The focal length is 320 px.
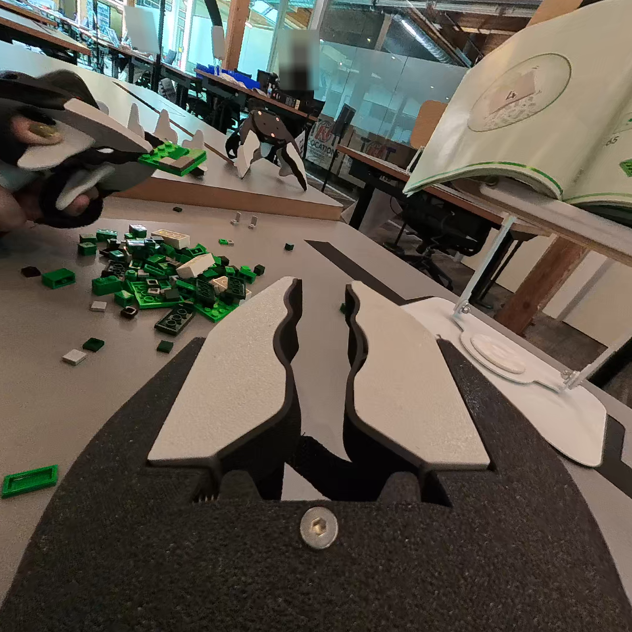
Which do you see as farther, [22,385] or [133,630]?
[22,385]

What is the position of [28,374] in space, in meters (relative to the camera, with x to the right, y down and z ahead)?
(-0.149, 0.030, 0.171)

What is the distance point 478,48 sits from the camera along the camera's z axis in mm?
3388

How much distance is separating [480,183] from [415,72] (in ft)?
15.32

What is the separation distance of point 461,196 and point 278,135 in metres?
1.28

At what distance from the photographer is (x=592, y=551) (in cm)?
5.1

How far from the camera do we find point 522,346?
429 millimetres

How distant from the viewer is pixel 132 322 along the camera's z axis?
0.23 m

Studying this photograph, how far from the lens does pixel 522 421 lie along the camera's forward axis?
2.76 inches

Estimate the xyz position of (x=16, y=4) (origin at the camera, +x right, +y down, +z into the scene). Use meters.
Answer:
(-2.270, -2.384, 2.413)

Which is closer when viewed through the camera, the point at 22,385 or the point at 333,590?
the point at 333,590

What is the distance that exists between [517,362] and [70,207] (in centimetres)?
43.4

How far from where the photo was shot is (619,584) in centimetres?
4.7

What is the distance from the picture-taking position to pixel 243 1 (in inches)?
155.95

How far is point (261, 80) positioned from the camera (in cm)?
368.1

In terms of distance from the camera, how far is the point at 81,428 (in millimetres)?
157

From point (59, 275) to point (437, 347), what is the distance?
257mm

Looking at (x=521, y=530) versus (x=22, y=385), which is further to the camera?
(x=22, y=385)

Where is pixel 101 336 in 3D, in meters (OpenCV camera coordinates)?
(-0.136, 0.012, 0.207)

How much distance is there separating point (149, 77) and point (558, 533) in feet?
20.23

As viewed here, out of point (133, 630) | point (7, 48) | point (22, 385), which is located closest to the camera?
point (133, 630)

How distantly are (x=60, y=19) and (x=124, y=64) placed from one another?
978mm

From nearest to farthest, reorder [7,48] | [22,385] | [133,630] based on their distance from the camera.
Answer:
[133,630] → [22,385] → [7,48]
